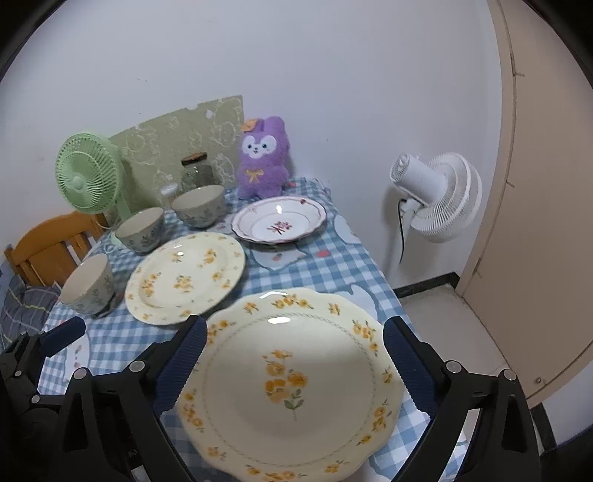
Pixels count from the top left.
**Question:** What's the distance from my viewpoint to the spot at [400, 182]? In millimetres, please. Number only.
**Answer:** 548

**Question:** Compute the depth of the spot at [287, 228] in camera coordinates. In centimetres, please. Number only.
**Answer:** 43.4

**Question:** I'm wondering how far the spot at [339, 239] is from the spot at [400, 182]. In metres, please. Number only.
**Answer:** 0.306

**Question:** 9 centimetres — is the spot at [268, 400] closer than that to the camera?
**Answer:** No

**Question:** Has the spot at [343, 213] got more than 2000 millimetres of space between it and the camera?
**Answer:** No

